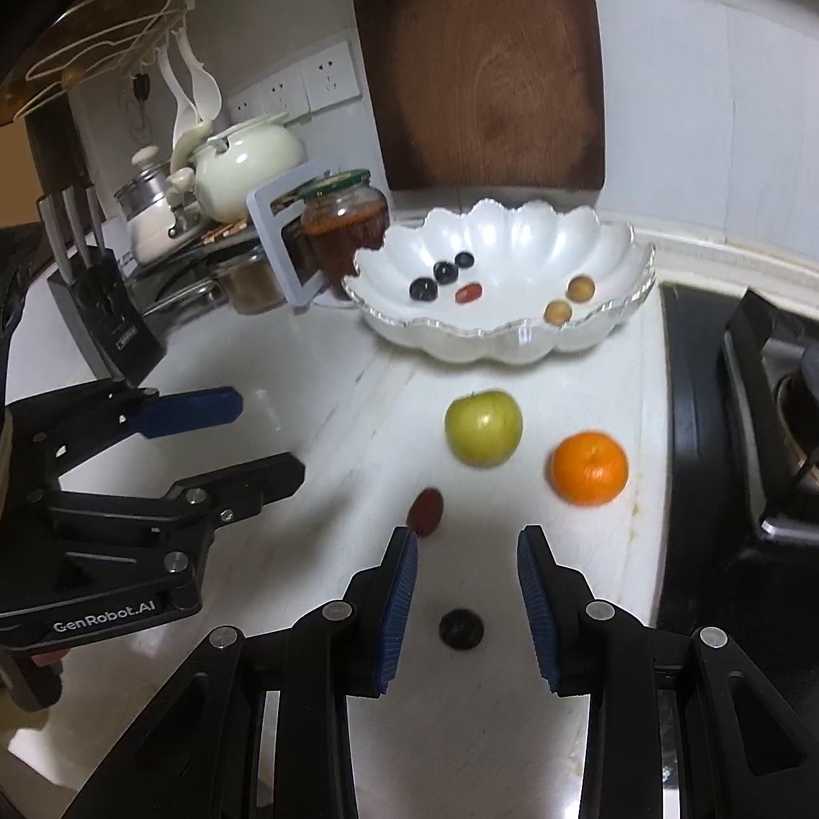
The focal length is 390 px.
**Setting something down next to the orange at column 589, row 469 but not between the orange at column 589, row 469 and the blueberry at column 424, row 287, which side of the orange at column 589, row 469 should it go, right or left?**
Right

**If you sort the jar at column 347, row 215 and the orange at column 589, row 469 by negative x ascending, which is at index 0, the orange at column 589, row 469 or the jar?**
The orange

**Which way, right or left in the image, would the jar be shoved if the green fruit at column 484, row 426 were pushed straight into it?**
Left

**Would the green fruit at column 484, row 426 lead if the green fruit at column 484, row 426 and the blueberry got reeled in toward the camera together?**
Yes

